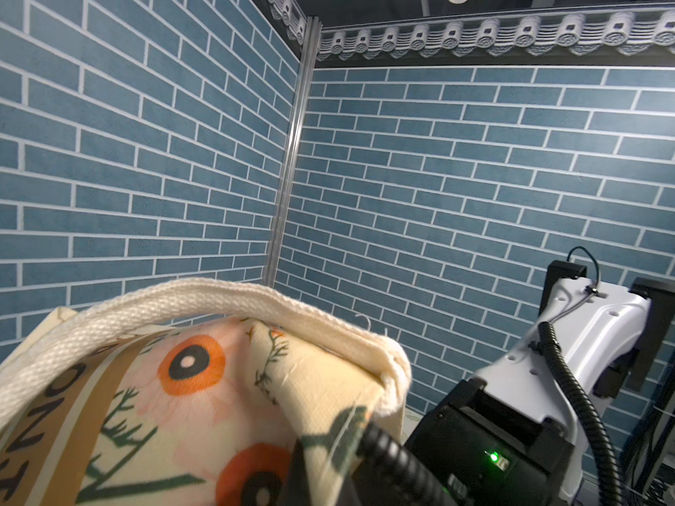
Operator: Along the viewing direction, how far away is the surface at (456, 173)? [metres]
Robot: 0.774 metres
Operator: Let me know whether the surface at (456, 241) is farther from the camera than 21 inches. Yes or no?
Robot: yes
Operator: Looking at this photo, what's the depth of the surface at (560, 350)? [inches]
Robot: 9.1 inches
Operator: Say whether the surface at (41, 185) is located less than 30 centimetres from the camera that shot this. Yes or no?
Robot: no
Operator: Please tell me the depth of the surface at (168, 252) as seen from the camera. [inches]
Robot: 24.2 inches
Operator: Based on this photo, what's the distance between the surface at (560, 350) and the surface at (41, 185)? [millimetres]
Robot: 661 millimetres
